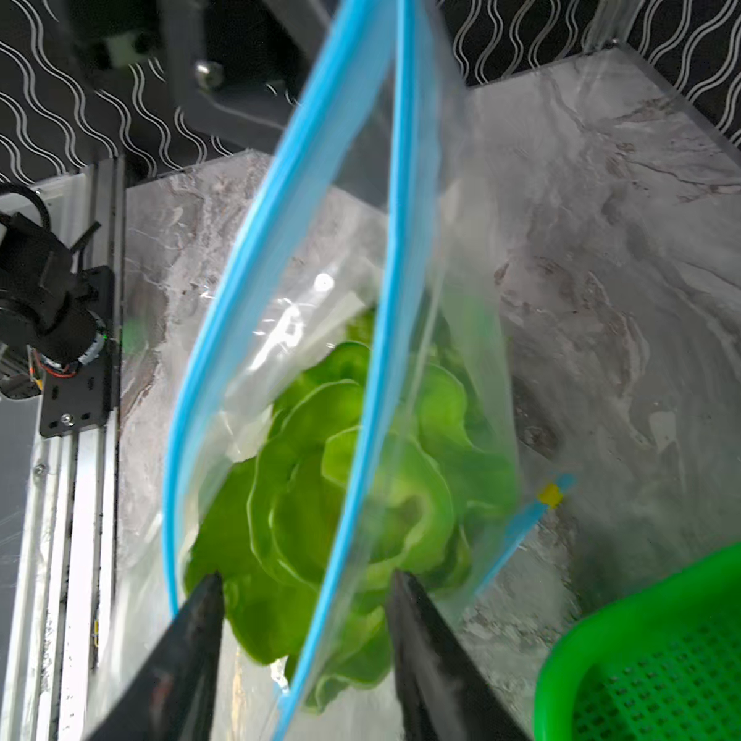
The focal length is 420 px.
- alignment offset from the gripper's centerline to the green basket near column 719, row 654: right by 0.275 m and down by 0.201 m
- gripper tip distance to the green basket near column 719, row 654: 0.358 m
